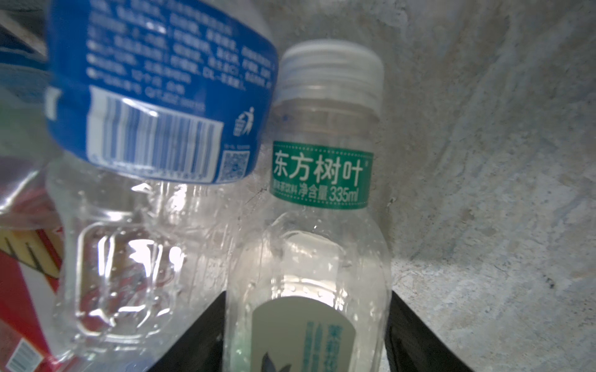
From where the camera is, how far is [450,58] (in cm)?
9.1

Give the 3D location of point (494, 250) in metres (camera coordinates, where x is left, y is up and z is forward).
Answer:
(-0.095, -0.032, 0.106)

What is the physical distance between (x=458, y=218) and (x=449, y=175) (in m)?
0.02

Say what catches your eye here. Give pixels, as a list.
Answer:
- green-labelled bottle (322, 174)

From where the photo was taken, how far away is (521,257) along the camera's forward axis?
0.344ft

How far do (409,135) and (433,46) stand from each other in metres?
0.04

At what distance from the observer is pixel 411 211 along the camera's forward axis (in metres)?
0.11

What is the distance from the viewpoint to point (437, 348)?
2.49 inches

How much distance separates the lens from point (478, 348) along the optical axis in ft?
0.39

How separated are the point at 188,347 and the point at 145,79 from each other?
0.07 m

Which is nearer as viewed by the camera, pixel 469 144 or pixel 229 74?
pixel 229 74

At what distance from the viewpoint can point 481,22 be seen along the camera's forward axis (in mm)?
86

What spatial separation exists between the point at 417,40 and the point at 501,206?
3.28 inches

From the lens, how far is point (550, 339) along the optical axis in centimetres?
11.2

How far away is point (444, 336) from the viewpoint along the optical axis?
0.12 meters

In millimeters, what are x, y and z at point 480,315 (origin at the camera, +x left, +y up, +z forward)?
(-95, -68, 115)

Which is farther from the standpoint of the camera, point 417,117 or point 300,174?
point 417,117

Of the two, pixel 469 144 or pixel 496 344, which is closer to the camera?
pixel 469 144
